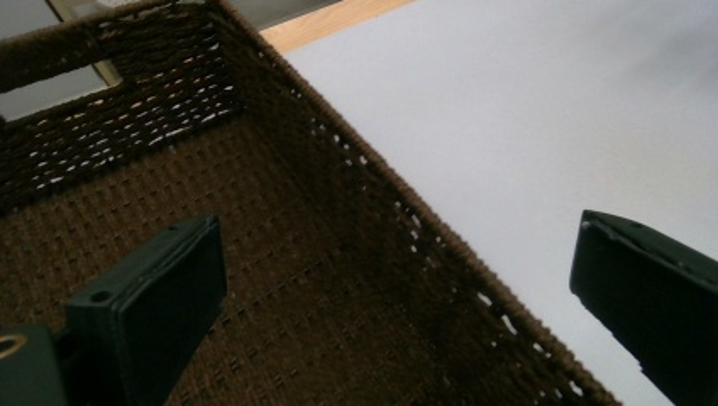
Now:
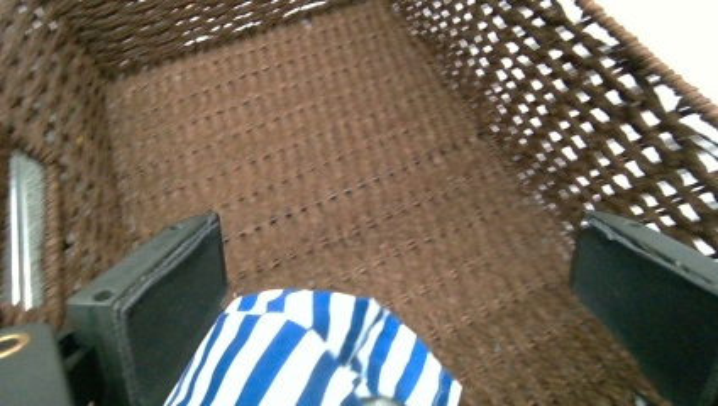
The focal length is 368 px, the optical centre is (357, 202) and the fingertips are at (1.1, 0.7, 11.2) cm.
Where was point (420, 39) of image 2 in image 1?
[283, 154]
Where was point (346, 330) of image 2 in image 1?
out of view
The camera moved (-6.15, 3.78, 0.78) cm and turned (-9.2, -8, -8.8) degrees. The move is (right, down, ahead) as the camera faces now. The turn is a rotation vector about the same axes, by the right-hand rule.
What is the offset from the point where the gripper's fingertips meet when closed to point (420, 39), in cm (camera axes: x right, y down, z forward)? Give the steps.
Same point in image 1: (283, 154)
Lens distortion: small
With the camera's turn undone = (283, 154) rotated by (9.2, 8, 8.8) degrees = (346, 86)
Disparity in x = 346 - 420 = -74 px
Pixels from centre = 346 - 357 = -11 px
Depth = (focal length * move right - pixels from centre * move ahead) / disparity = (368 * (-6.15) - (-11) * 0.78) / (-74) = (-2263.2 - (-8.58)) / (-74) = -2254.62 / (-74) = 30.5 cm
Right of the camera = (x - centre x) * depth / focal length = (420 - 357) * 30.5 / 368 = 5.2 cm
Down from the camera = (y - centre y) * depth / focal length = (39 - 202) * 30.5 / 368 = -13.5 cm
Offset = (right, down, depth) - fingertips = (5.2, -13.5, 30.5) - (1.1, 0.7, 11.2) = (4.1, -14.2, 19.3) cm
Would the fingertips close on that exact spot? no
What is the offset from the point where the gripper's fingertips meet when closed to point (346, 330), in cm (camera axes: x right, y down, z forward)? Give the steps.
Same point in image 1: out of view, so can't triangulate
Depth by eye: about 15.0 cm
Right of the camera = (x - centre x) * depth / focal length = (346 - 357) * 15.0 / 368 = -0.4 cm
Down from the camera = (y - centre y) * depth / focal length = (330 - 202) * 15.0 / 368 = 5.2 cm
Offset = (right, down, depth) - fingertips = (-0.4, 5.2, 15.0) - (1.1, 0.7, 11.2) = (-1.5, 4.5, 3.8) cm
Would the fingertips close on that exact spot? no
